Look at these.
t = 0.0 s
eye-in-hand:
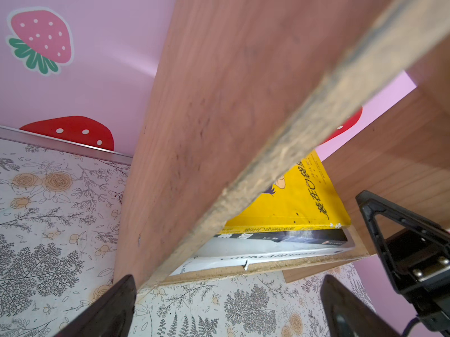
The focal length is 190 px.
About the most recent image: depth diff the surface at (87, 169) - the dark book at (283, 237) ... 0.217 m.
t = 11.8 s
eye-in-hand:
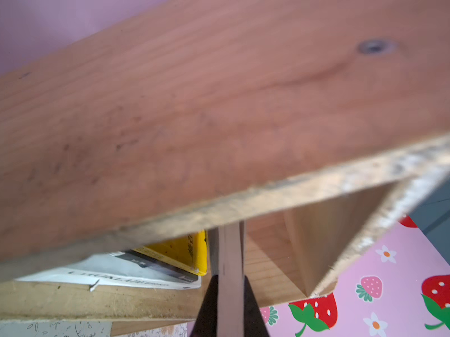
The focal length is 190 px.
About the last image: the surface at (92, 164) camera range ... 0.068 m.
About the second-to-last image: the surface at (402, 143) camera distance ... 0.323 m.
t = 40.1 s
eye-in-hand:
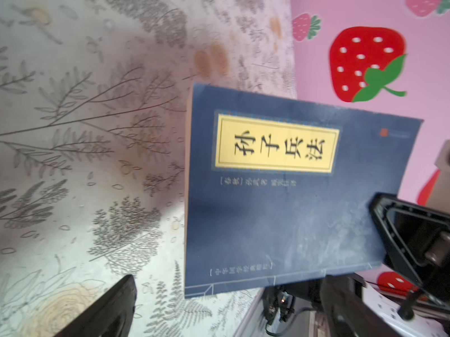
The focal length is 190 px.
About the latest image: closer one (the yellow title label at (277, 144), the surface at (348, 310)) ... The surface at (348, 310).
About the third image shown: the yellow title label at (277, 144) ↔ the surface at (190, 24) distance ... 0.181 m.
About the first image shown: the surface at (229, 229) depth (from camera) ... 0.131 m.
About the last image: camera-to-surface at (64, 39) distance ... 0.128 m.
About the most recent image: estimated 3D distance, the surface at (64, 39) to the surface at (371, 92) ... 0.638 m.
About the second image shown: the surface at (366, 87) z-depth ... 0.051 m.
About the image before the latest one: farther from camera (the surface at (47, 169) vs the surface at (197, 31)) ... The surface at (197, 31).
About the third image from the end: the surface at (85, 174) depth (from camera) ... 0.379 m.
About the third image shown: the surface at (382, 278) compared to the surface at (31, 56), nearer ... The surface at (31, 56).
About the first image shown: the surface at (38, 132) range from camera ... 0.389 m.
